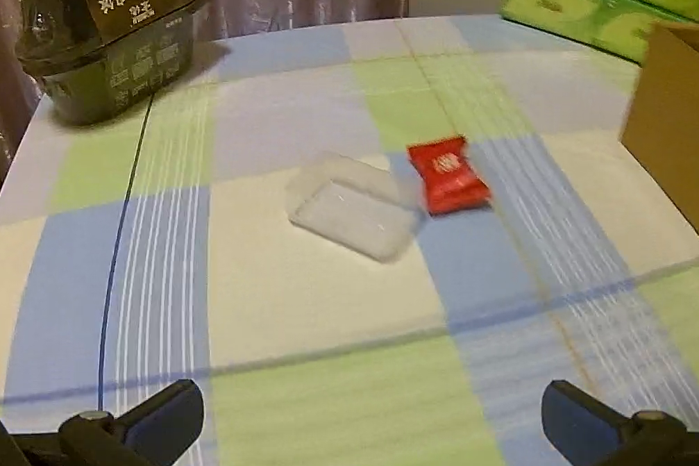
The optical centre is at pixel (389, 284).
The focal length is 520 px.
**Please state where the red packet is relative to the camera as three numbers (x, y, z) in cm, using axes x right, y down, z forward.**
5.7, -6.5, 38.2

